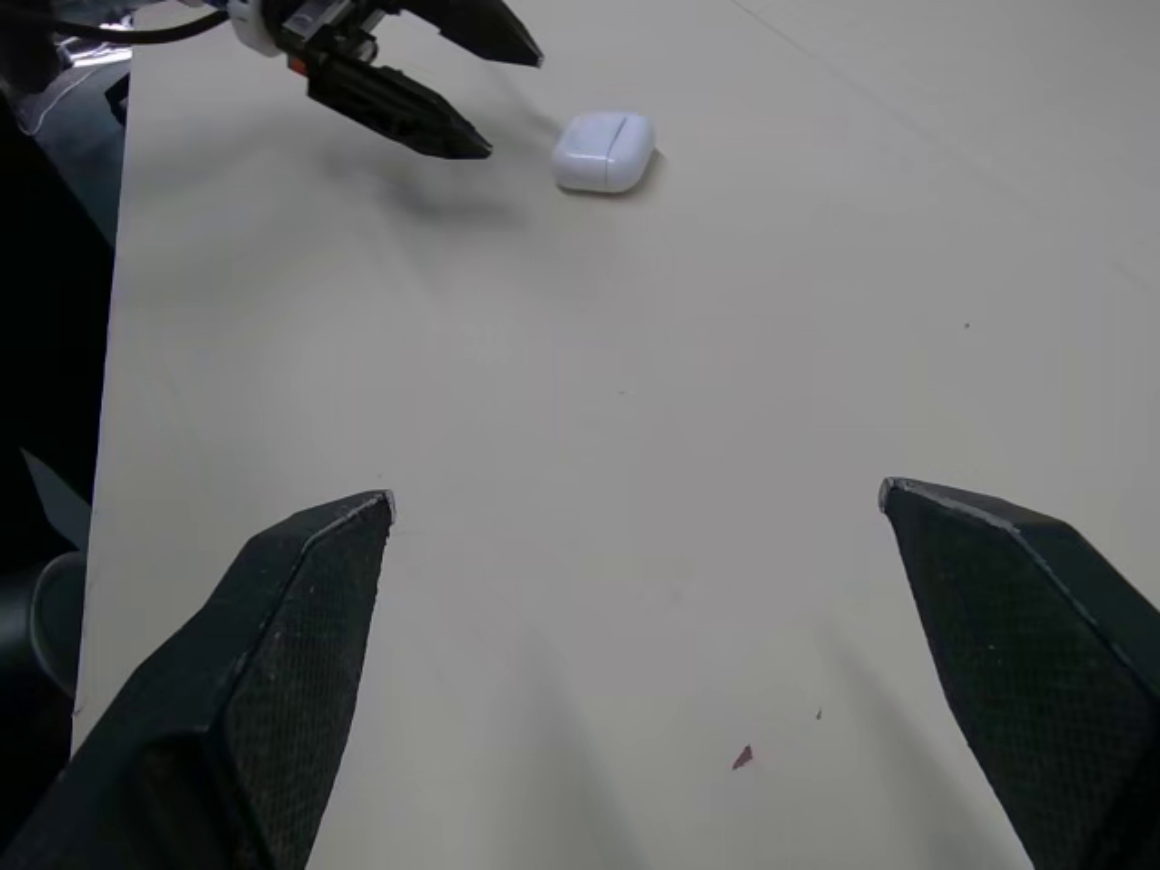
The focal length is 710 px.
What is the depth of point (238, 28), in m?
0.287
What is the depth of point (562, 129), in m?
0.368
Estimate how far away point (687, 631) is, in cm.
19.1
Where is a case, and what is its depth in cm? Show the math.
Pixel: (602, 151)
Edges: (553, 153), (653, 153)
Apparent size = 653 − 553 = 100 px
Actual size ≈ 4.6 cm
Distance from the camera = focal length × actual size ÷ apparent size = 710 × 4.6 ÷ 100 = 32.7 cm
